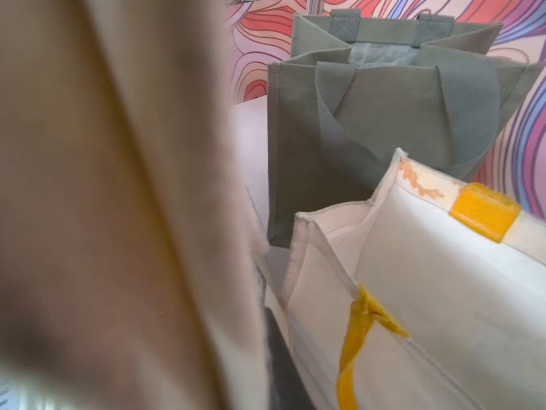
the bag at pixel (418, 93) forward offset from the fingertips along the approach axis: 22 cm.
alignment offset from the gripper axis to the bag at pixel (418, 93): Right 18 cm, up 3 cm.
